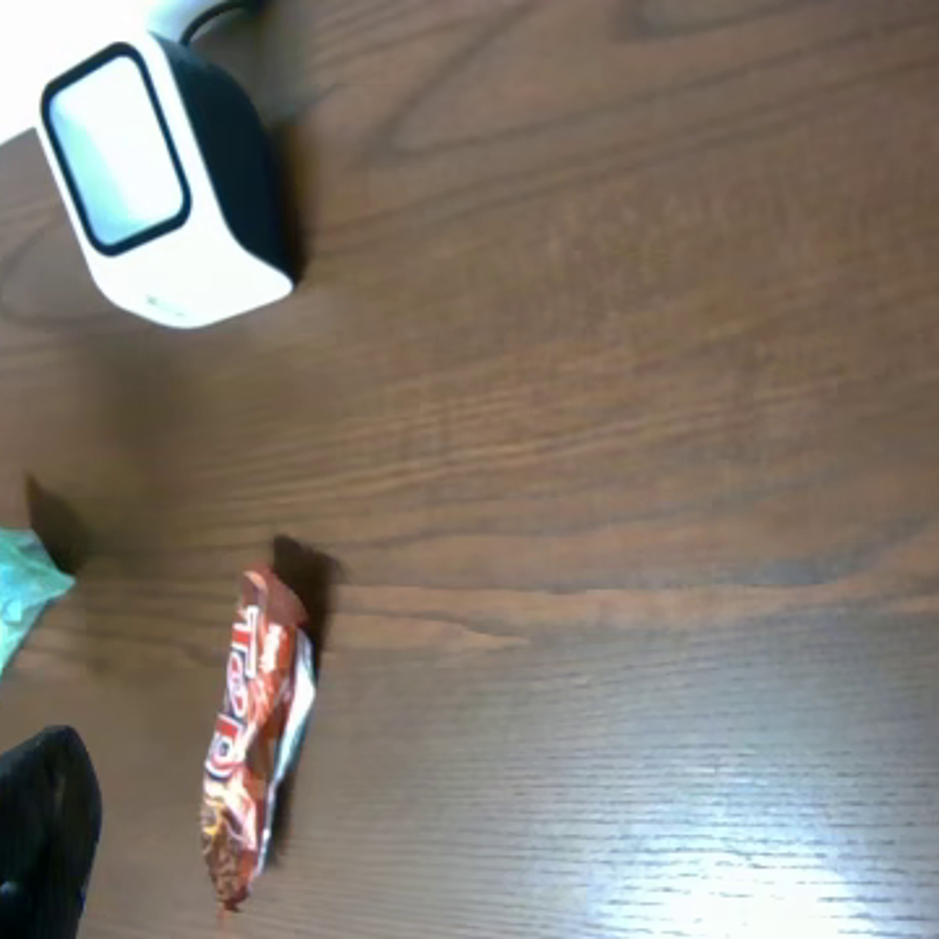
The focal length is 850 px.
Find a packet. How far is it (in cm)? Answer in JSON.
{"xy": [256, 726], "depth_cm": 40.4}
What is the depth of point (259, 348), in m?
0.445
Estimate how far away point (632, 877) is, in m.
0.347
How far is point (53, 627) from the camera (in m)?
0.514
